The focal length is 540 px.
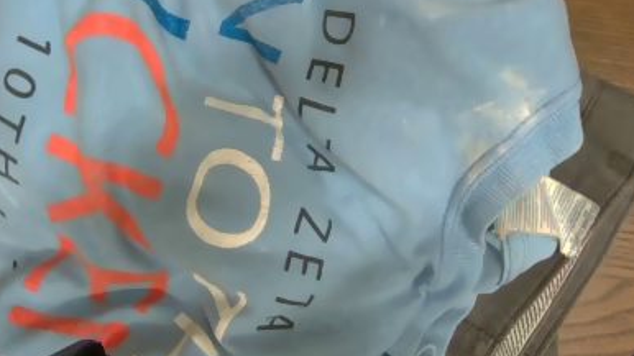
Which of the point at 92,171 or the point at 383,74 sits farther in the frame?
the point at 92,171

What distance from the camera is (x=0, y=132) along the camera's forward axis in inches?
8.54

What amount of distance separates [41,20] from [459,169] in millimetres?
165

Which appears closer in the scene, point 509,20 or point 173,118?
point 509,20

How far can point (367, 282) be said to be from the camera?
0.684 ft

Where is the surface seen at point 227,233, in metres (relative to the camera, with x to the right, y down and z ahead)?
(-0.033, 0.021, 0.202)

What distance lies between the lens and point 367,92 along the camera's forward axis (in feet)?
0.621

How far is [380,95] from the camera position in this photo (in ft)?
0.618

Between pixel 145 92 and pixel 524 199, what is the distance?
14.7 centimetres

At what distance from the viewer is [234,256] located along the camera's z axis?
0.664 feet

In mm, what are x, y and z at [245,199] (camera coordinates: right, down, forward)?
(-26, 8, 200)

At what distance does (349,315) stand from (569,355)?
0.572ft

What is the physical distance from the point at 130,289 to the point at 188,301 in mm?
23

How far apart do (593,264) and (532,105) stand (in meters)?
0.088

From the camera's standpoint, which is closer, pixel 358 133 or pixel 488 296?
pixel 358 133

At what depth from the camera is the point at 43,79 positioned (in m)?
0.210

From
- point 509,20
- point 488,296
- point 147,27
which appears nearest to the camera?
point 509,20

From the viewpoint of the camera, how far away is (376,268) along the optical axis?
20.8 centimetres

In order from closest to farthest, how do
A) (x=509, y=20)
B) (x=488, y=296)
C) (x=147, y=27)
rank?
(x=509, y=20) < (x=147, y=27) < (x=488, y=296)

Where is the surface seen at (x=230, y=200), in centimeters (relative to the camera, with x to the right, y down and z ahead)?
(-3.1, 0.8, 20.1)

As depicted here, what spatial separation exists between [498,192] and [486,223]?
0.54 inches

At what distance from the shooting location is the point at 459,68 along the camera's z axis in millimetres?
182

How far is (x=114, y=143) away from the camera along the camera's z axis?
0.204m
